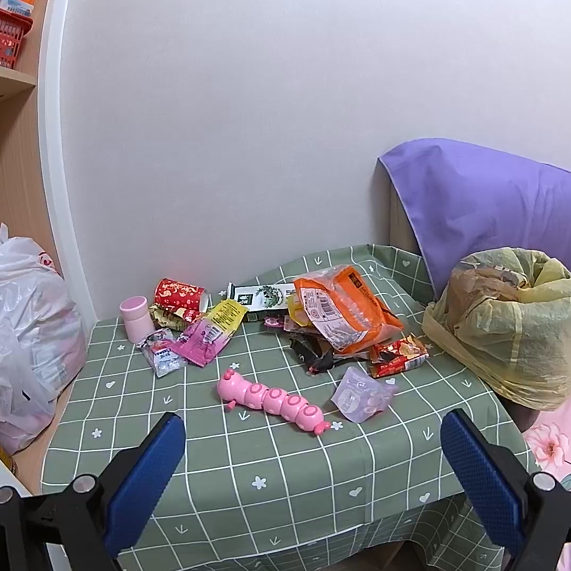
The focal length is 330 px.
When the red printed paper cup @ <179, 295> and the pink segmented plastic caterpillar toy @ <273, 400> are slid together sideways, which edge of the red printed paper cup @ <179, 295> makes contact, right or left? right
To drag the small red snack packet @ <396, 354> away from the pink segmented plastic caterpillar toy @ <273, 400>, should I pull it leftward in the picture? no
If I push the small pink cylindrical cup @ <136, 318> from its left side, will it move toward the centre or away from the centre of the photo? toward the centre
If the photo is flipped horizontally, on which side of the red printed paper cup @ <179, 295> would the small red snack packet @ <396, 354> appear: left or right? left
